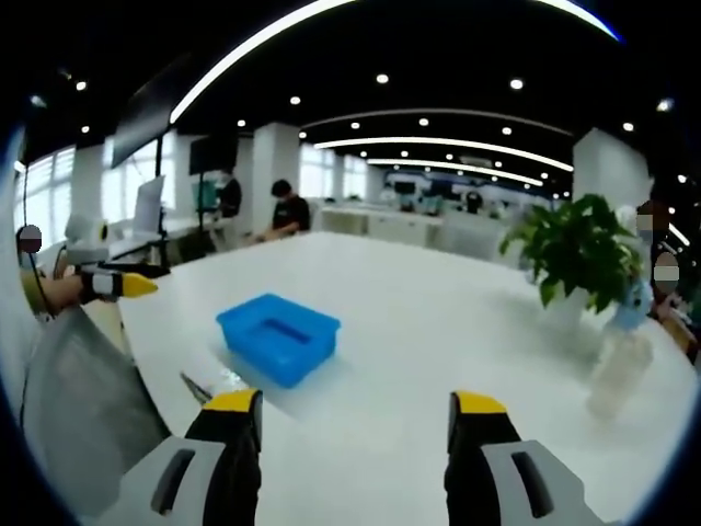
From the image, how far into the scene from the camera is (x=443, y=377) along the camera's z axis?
0.990ft

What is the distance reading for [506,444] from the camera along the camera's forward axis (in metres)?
0.069

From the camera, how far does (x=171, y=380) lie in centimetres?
23.1

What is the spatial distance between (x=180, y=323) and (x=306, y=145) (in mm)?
5407

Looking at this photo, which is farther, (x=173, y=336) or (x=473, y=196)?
(x=473, y=196)

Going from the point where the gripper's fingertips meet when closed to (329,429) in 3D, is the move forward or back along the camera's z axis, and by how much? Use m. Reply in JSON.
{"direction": "forward", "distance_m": 0.093}

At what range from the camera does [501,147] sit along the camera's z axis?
10.875ft

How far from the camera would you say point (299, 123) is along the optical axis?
141.34 inches

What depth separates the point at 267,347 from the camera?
0.337 metres

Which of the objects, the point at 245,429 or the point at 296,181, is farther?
the point at 296,181

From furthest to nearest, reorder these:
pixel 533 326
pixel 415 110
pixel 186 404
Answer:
pixel 415 110 > pixel 533 326 > pixel 186 404

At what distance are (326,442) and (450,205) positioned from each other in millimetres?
5317

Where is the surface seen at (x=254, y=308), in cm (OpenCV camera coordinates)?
(-17.7, 5.2, 38.4)

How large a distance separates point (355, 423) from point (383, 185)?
5.713 meters

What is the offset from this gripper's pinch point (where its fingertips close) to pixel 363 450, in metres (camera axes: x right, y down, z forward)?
(0.005, 0.116, 0.067)

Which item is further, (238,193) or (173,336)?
(238,193)

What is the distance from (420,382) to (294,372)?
17.2cm

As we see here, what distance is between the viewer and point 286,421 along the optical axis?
0.726ft

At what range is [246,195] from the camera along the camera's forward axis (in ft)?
13.347

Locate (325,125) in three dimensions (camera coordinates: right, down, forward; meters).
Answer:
(-0.596, -3.262, 4.097)

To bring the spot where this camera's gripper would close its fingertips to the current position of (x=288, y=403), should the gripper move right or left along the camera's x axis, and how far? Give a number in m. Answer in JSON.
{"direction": "left", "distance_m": 0.084}

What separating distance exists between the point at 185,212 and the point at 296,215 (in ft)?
8.010

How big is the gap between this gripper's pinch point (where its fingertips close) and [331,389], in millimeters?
176

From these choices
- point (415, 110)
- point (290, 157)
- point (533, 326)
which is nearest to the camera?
point (533, 326)

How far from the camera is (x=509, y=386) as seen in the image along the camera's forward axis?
26.8cm

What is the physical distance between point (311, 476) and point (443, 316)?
413mm

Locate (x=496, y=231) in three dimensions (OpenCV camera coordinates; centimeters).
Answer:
(100.9, -33.8, 139.1)
